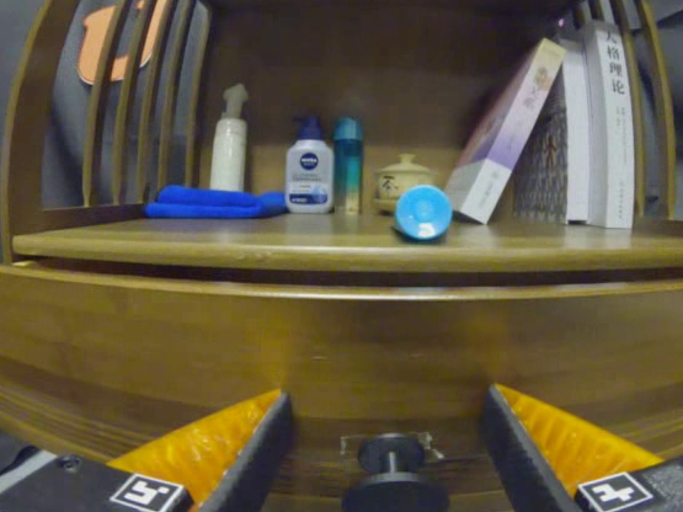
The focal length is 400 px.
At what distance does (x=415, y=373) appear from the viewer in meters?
0.146

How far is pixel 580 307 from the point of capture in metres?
0.135

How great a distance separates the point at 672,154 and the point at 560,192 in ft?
0.442

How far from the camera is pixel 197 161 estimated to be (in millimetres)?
520

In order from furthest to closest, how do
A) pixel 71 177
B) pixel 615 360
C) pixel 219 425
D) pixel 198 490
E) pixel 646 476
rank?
pixel 71 177
pixel 615 360
pixel 219 425
pixel 198 490
pixel 646 476

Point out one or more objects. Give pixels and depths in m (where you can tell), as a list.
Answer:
- folded blue cloth (213, 202): 0.395 m
- small jar (404, 179)
- white pump bottle (229, 142): 0.473 m
- countertop (379, 249): 0.185 m
- white-and-blue bottle (309, 175): 0.479 m

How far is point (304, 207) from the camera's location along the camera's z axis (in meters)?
0.487

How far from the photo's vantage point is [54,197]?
0.828 meters

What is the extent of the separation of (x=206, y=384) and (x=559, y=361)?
0.148m

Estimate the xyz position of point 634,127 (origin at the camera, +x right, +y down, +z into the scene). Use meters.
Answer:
(0.294, -0.149, 0.300)

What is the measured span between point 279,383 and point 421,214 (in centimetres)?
12.0

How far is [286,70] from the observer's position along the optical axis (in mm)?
498

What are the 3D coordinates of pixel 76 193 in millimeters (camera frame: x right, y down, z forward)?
(-687, -169, 834)

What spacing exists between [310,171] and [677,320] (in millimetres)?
426

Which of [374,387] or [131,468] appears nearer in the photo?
[131,468]

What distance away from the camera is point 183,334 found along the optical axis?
0.489 feet

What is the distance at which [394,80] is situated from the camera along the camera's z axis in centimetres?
49.1

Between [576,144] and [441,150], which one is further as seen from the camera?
[441,150]
